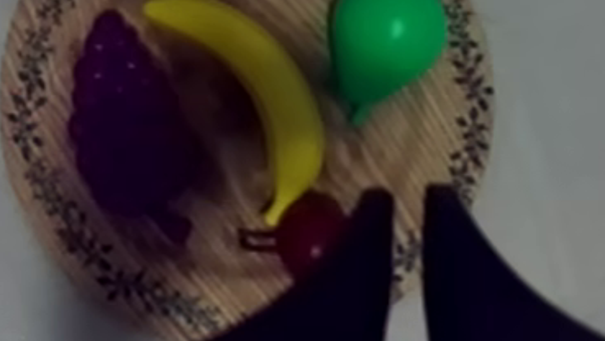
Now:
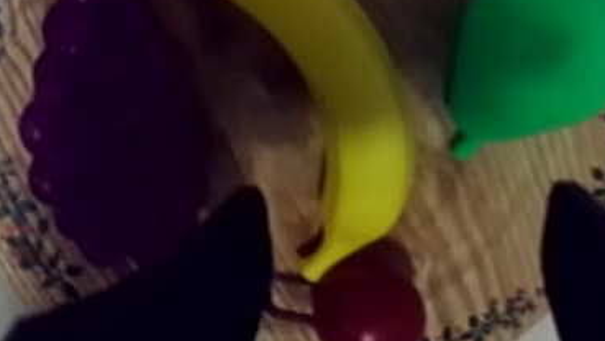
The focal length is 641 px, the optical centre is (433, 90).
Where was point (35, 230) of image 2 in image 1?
[76, 221]
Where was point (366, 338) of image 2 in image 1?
[314, 250]
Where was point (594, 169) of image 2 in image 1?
[458, 119]
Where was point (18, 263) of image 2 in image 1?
[66, 249]
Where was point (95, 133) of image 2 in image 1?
[117, 122]
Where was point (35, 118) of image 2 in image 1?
[77, 121]
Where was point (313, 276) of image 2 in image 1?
[272, 222]
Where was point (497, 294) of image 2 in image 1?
[412, 225]
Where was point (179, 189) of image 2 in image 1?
[172, 154]
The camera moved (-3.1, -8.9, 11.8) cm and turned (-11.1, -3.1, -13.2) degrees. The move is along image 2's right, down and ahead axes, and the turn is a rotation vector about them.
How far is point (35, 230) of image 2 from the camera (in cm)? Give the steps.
Match in image 1: (76, 221)
Lens distortion: too large to triangulate
Estimated depth ≈ 21.3 cm
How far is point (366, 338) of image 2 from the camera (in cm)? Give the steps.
Match in image 1: (314, 250)
Lens distortion: too large to triangulate
Estimated depth ≈ 23.2 cm
